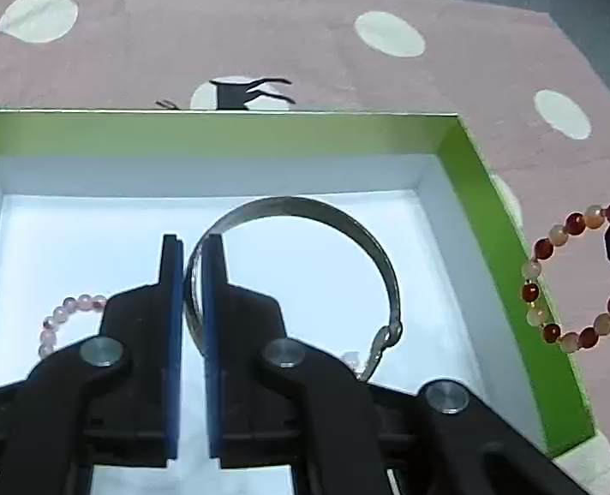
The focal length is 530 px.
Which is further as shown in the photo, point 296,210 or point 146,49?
point 146,49

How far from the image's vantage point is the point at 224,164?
0.960 ft

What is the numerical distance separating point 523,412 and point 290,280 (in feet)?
0.508

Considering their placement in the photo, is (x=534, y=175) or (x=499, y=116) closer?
(x=534, y=175)

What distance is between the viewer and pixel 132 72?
14.22 inches

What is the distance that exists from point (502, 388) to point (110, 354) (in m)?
0.254

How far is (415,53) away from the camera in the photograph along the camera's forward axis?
0.466 m

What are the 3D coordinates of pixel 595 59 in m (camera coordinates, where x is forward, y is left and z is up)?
(1.540, -1.037, 0.554)

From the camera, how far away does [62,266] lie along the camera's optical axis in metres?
0.266

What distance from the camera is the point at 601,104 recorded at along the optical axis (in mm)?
515

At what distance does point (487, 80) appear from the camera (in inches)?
18.61

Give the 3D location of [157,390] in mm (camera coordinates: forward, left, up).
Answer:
(80, 22, -23)

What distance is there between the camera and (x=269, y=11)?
17.37 inches

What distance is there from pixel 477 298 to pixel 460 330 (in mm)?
23

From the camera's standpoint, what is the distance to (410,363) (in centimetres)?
29.4

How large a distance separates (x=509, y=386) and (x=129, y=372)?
24.7 centimetres

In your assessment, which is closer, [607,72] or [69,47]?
[69,47]

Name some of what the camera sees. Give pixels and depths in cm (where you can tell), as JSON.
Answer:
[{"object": "silver bangle", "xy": [329, 218]}, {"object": "pink bead bracelet", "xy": [63, 315]}, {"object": "green box", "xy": [499, 254], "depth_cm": 28.4}]
